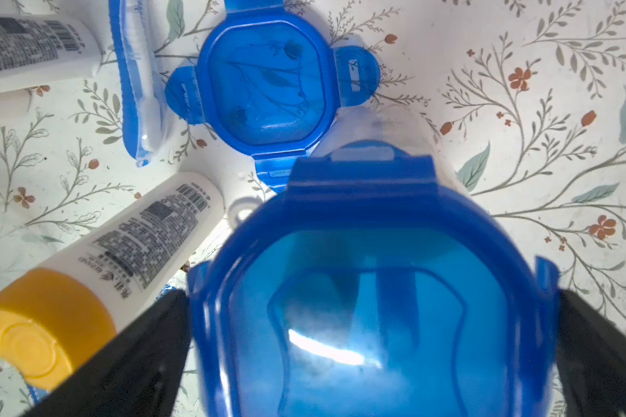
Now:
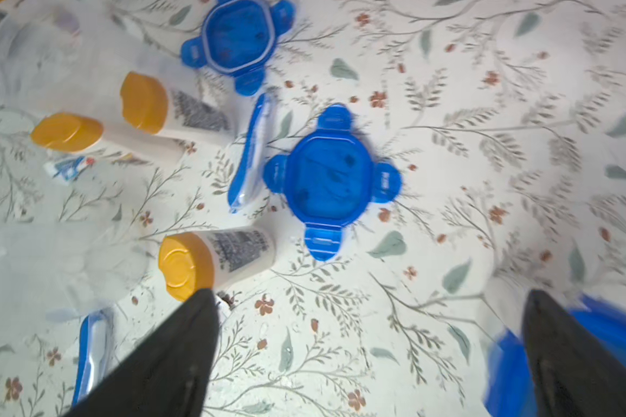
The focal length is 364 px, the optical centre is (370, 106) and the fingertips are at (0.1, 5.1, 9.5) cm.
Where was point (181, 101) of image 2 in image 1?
out of view
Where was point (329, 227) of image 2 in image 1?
[288, 153]
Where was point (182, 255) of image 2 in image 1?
[26, 329]
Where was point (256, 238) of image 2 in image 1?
[184, 198]
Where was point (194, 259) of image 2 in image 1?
[52, 327]
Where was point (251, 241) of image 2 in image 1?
[175, 210]
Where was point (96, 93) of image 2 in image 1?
out of view
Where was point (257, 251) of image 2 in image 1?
[190, 219]
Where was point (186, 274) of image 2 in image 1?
[49, 353]
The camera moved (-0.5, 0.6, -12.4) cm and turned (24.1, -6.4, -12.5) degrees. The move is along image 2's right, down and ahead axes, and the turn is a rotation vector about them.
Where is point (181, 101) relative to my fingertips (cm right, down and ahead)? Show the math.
In image 1: out of view, so can't triangulate
Depth by eye ~ 29.1 cm
Right of the camera = (x - centre x) * depth / focal length = (181 - 370) * 29.1 / 364 = -15.1 cm
Down from the camera = (y - centre y) * depth / focal length = (101 - 106) * 29.1 / 364 = -0.4 cm
Offset = (right, down, depth) - fingertips = (-15.1, -0.4, 29.1) - (0.1, 5.1, 9.5) = (-15.2, -5.5, 19.6) cm
Between the fingers? no
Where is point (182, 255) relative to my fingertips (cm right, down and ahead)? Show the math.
In image 1: (26, 329)
Lens distortion: small
With the camera's turn undone = (26, 329) rotated by (-24.1, 6.4, 12.5) degrees = (-78, 458)
Parallax in x = -78 - 182 = -260 px
Pixels from centre = -78 - 370 = -448 px
Depth = (focal length * move right - pixels from centre * move ahead) / parallax = (364 * (-0.5) - (-448) * (-12.4)) / (-260) = (-182 - 5555.2) / (-260) = -5737.2 / (-260) = 22.1 cm
Right of the camera ~ -11.5 cm
Down from the camera ~ 8.5 cm
Offset = (right, down, depth) - fingertips = (-11.5, 8.5, 22.1) - (0.1, 5.1, 9.5) = (-11.6, 3.4, 12.6) cm
Between the fingers? no
